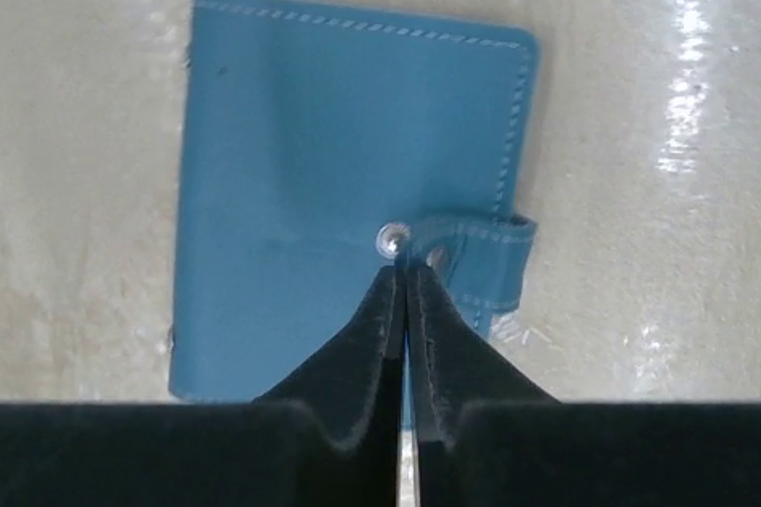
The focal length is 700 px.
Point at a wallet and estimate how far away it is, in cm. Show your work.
Location: (356, 124)
Endpoints: (179, 193), (520, 216)
Span in pixels = sqrt((520 - 179)^2 + (216 - 193)^2) = 342 px
Actual span ≈ 8.7 cm
Distance from the camera = focal length * actual span / span in pixels = 700 * 8.7 / 342 = 17.8 cm
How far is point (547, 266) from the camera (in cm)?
18.2
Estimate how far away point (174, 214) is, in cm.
18.1
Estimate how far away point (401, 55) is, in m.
0.165
